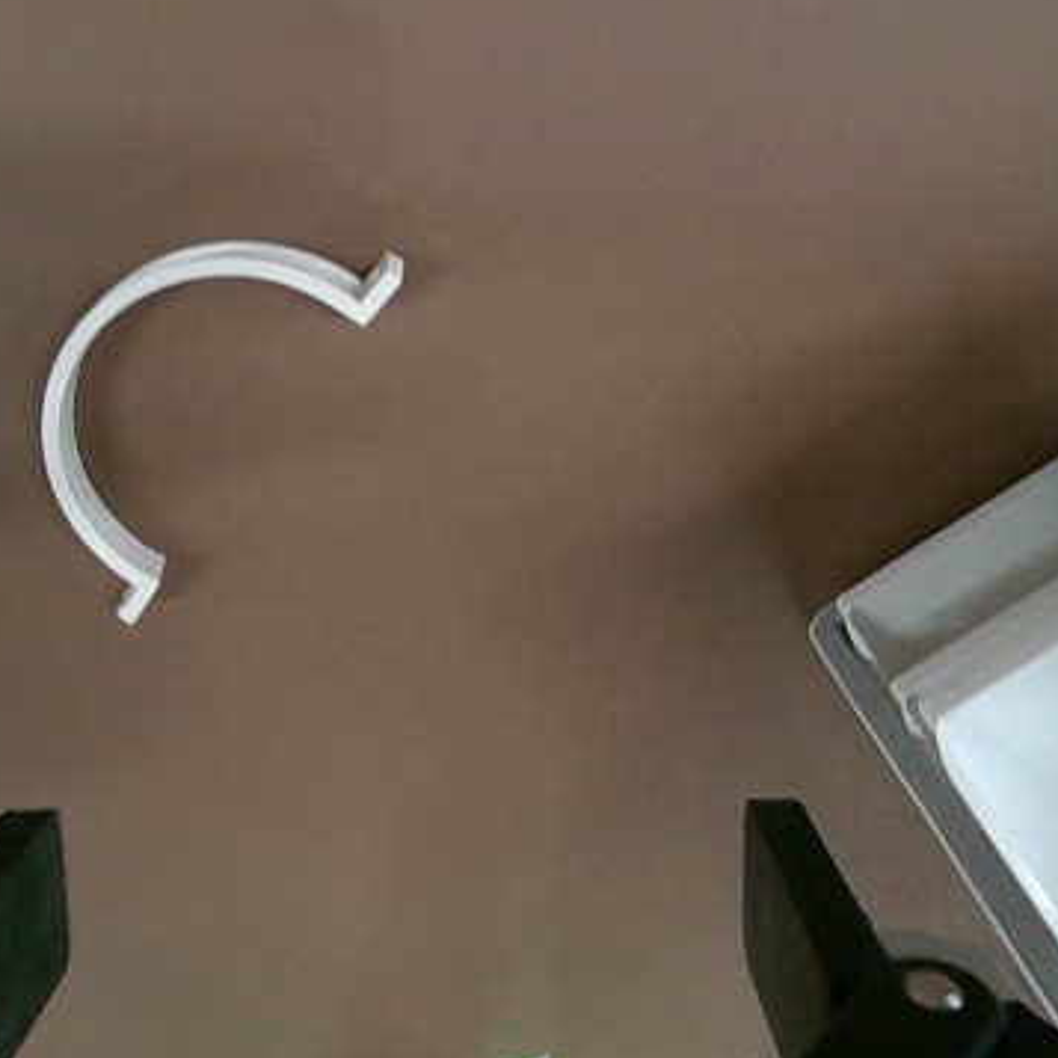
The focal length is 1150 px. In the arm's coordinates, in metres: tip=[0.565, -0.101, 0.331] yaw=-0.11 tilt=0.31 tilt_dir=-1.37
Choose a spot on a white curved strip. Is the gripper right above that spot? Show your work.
White curved strip: pixel (360, 297)
Going straight down, the gripper lands at: (376, 243)
Offset right in the picture ≈ -0.007 m
Offset up in the picture ≈ -0.018 m
Picture right, in the arm's axes = (cos(yaw), sin(yaw)) = (cos(-0.11), sin(-0.11)) = (0.994, -0.110)
Picture up, in the arm's axes = (-sin(yaw), cos(yaw)) = (0.110, 0.994)
Move = offset right * picture right + offset up * picture up = -0.007 * (0.994, -0.110) + (-0.018) * (0.110, 0.994) = (-0.009, -0.017) m
Goal = tip + move = (0.565, -0.101) + (-0.009, -0.017) = (0.556, -0.118) m
Distance to move = sqrt((-0.009)^2 + (-0.017)^2) = 0.019 m
Lined up (within 0.02 m)? 0.019 < 0.02, so yes
